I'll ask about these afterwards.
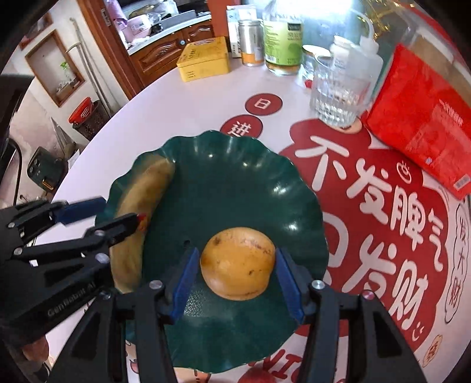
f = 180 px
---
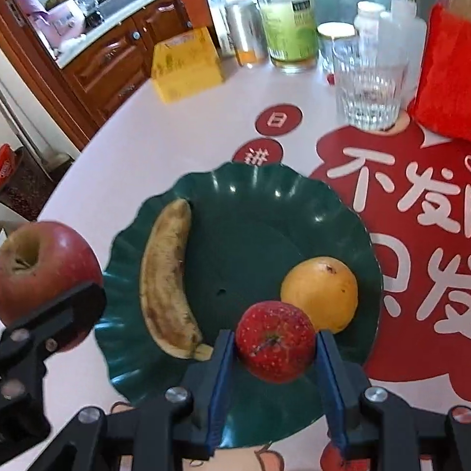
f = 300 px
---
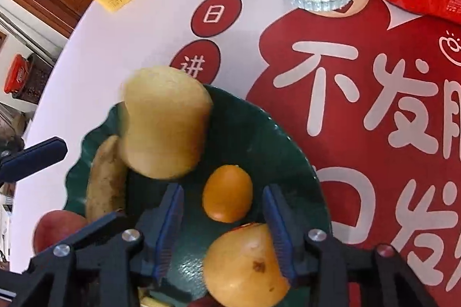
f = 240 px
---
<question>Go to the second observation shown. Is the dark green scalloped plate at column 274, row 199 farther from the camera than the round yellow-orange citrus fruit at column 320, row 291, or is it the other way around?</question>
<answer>The dark green scalloped plate sits farther back.</answer>
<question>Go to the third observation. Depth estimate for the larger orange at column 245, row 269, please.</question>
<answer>About 101 millimetres from the camera.</answer>
